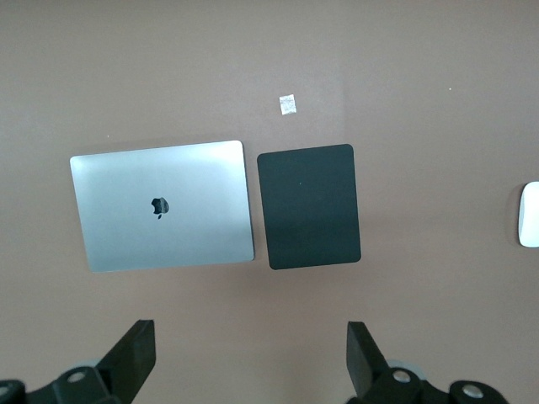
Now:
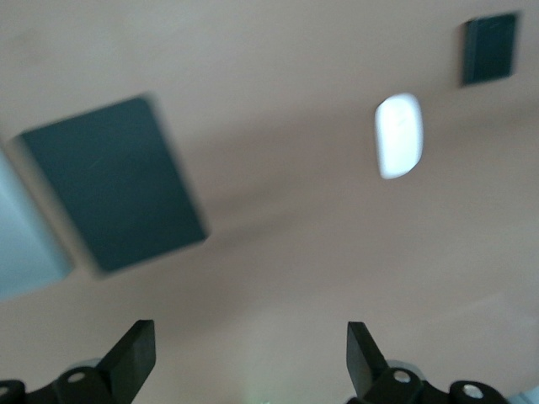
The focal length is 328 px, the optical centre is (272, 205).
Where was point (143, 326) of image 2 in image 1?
on the gripper
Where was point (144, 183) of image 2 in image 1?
[326, 205]
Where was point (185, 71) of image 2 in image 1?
[378, 133]
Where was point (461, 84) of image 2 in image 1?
out of view
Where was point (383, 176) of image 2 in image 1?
[519, 244]
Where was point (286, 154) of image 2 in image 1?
[438, 207]
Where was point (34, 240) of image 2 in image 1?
[240, 229]
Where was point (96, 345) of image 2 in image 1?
[245, 328]
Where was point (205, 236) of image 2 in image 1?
[354, 260]
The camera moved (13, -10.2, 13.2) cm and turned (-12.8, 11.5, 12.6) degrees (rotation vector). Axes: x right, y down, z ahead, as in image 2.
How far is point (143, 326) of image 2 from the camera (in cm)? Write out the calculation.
Same point in image 1: it moves with the camera, so can't triangulate
Estimated depth ≈ 14.2 cm
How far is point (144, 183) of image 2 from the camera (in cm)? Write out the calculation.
Same point in image 1: (326, 205)
Lens distortion: small
Corrected for the turn = (326, 205) rotated by (12.8, -11.5, -12.6) degrees = (251, 126)
Disparity in x = 251 - 144 = 107 px
Pixels from centre = 251 - 272 = -21 px
Depth = (focal length · move right - pixels from centre · move ahead) / disparity = (328 · 13 - (-21) · 13.2) / 107 = (4264 - (-277.2)) / 107 = 4541.2 / 107 = 42.4 cm
